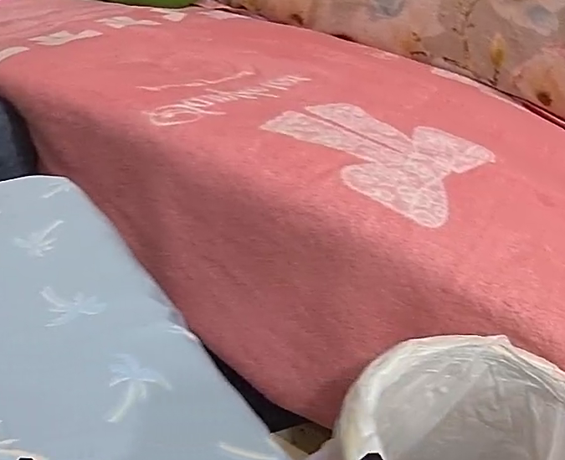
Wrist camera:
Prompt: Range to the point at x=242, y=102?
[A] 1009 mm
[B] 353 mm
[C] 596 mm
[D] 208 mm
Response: [C] 596 mm

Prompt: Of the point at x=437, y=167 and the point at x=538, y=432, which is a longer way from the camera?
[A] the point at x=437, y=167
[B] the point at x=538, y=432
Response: [A] the point at x=437, y=167

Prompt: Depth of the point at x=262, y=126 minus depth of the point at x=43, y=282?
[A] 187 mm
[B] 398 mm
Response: [A] 187 mm

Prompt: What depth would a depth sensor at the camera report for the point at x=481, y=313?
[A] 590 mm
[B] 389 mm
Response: [B] 389 mm

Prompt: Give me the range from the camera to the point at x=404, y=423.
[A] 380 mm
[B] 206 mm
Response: [A] 380 mm

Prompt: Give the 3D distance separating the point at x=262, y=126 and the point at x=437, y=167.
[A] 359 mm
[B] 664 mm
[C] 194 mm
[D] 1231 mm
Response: [C] 194 mm

